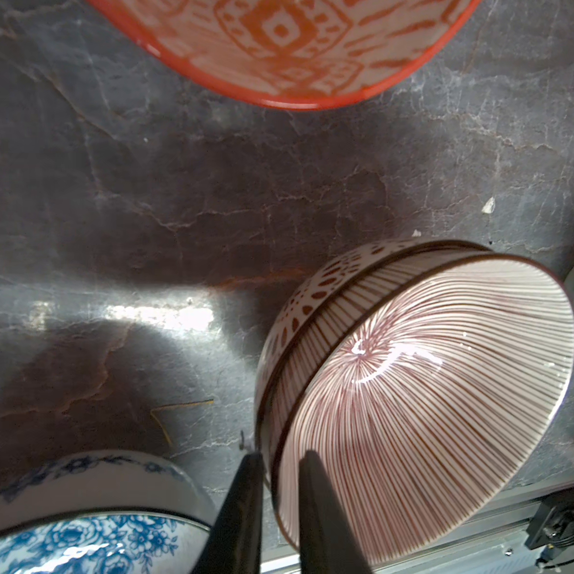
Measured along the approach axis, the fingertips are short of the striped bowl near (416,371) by 2.1 in.
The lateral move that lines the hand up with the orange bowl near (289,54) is 0.1 in right.
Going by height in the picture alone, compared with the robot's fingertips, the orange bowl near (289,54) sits higher.
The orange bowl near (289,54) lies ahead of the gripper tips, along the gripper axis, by 2.0 in.
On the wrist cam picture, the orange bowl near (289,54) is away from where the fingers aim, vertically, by 4.0 in up.
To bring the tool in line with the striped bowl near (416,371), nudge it right.
